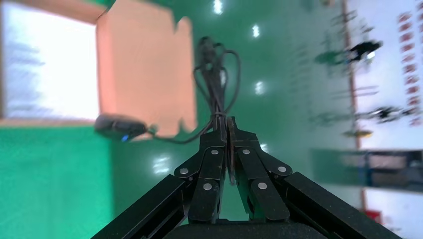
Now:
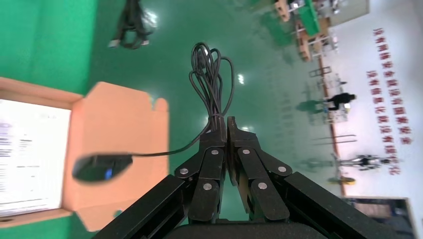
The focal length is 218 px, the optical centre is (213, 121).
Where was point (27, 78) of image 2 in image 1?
out of view
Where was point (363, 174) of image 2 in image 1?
[382, 126]
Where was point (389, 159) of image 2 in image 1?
[411, 111]
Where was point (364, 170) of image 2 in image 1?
[383, 122]
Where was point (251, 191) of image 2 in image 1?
on the gripper
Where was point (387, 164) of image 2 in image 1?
[409, 116]
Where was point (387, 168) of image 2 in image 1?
[408, 120]
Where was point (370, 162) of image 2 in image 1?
[390, 114]
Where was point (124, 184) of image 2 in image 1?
[153, 104]
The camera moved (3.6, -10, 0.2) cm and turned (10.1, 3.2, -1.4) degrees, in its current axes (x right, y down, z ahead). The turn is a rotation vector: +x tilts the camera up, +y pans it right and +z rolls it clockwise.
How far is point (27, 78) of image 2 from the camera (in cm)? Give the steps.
Same point in image 1: out of view, so can't triangulate
Depth by eye ≈ 42.5 cm
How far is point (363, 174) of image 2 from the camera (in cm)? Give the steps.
Same point in image 1: (382, 126)
Lens distortion: small
Without the rotation = (382, 126) rotated by (-10.1, -3.2, 1.4) degrees = (366, 168)
Shift in y = 168 - 174 = -6 px, too small to triangulate
Depth by eye ≈ 378.0 cm
